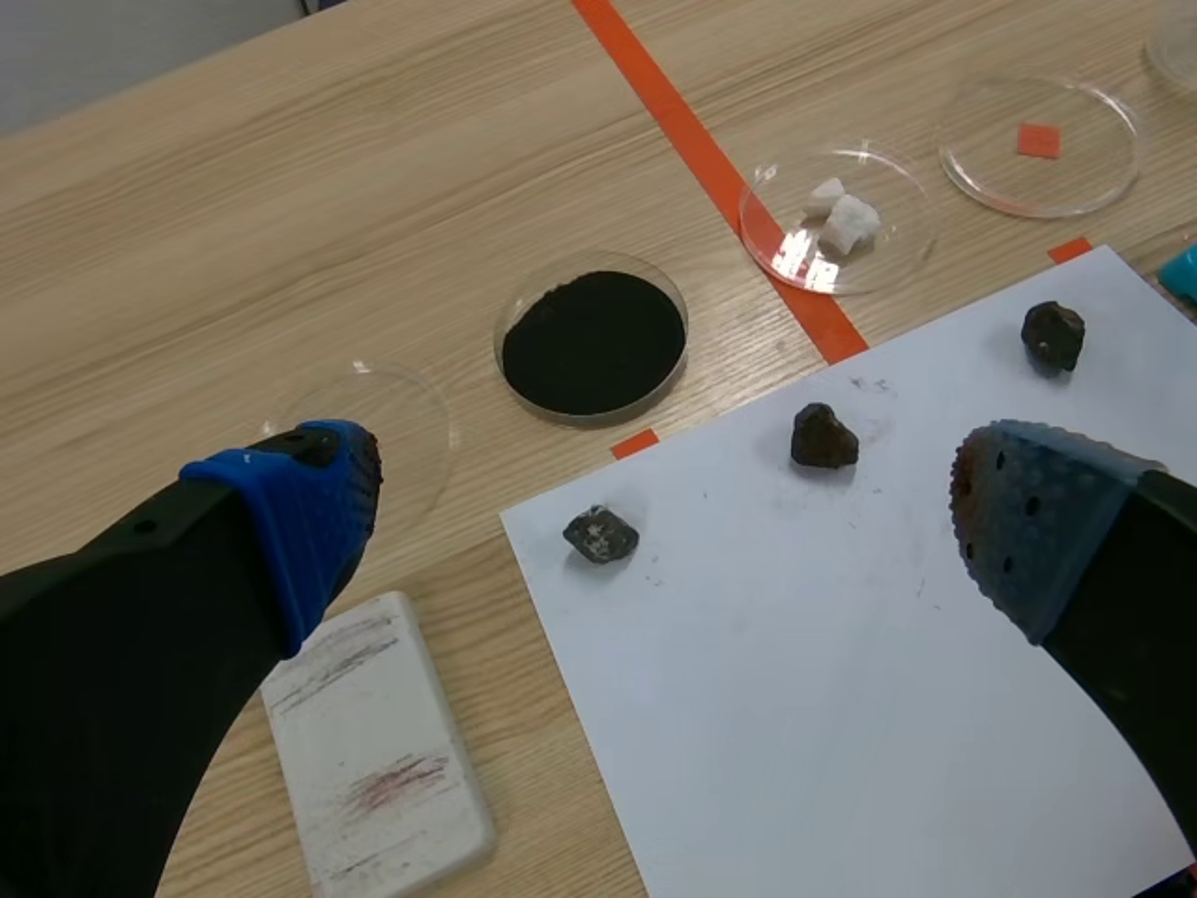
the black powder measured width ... 0.080 m
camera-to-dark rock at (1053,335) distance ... 0.296 m
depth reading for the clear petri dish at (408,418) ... 0.336 m
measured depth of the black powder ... 0.338 m
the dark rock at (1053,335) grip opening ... 0.023 m
